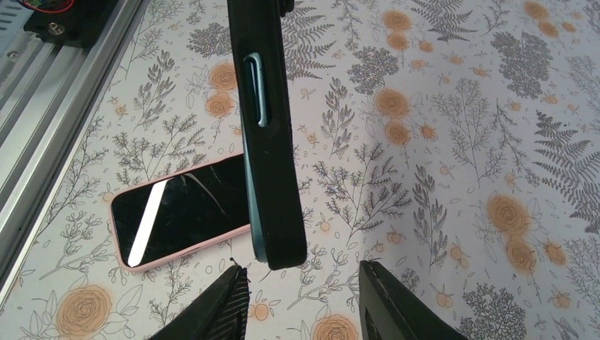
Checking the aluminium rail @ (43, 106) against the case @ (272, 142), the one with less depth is the case.
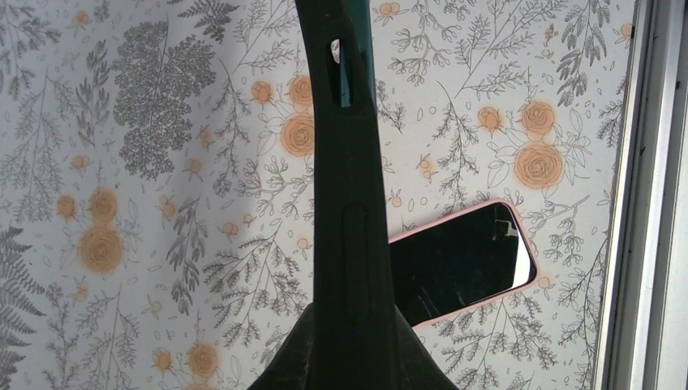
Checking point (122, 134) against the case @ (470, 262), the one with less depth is the case @ (470, 262).
